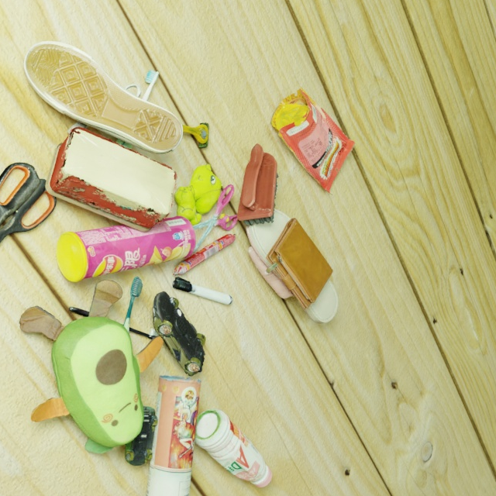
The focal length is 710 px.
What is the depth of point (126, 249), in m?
1.021
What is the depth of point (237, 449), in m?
1.190
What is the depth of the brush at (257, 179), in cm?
123.4
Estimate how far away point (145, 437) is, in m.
1.078
